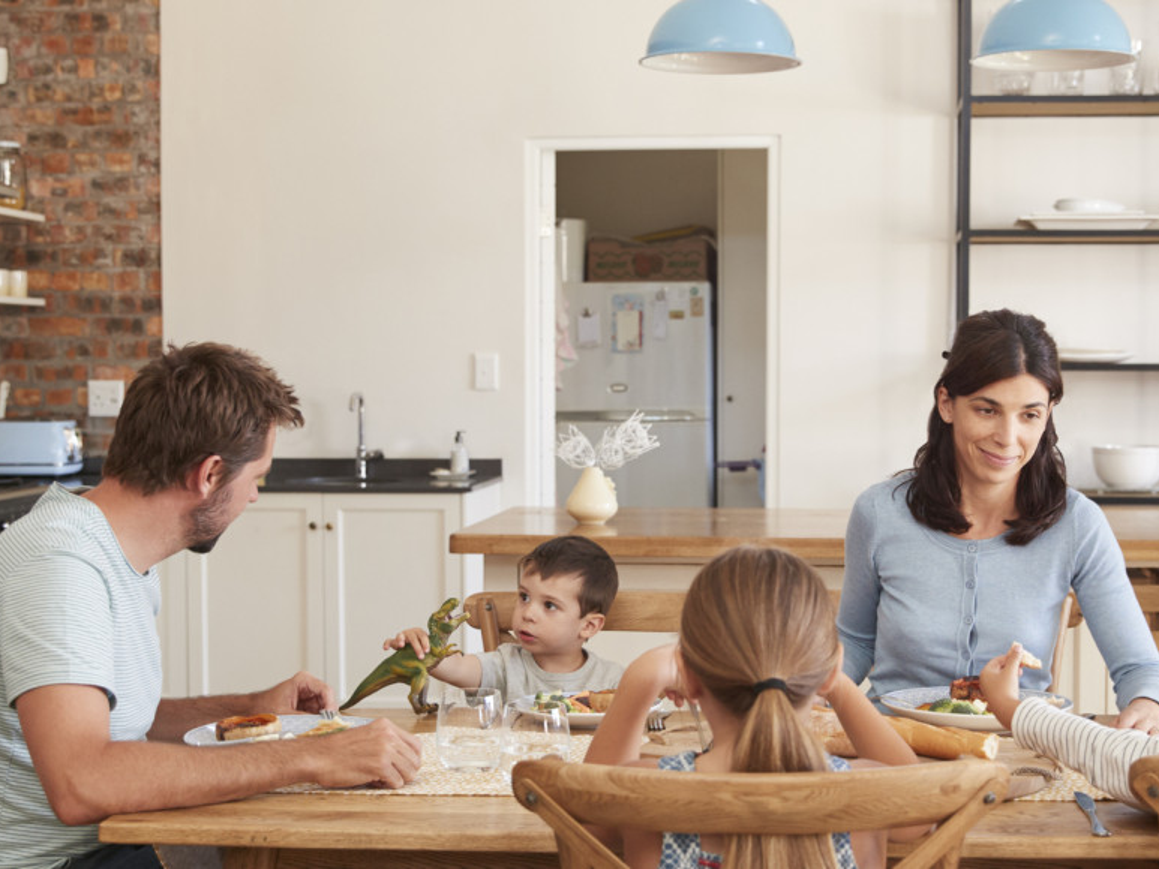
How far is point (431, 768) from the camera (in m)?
1.691
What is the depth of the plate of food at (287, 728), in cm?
185.2
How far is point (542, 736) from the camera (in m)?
1.769
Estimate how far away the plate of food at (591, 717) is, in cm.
196.3
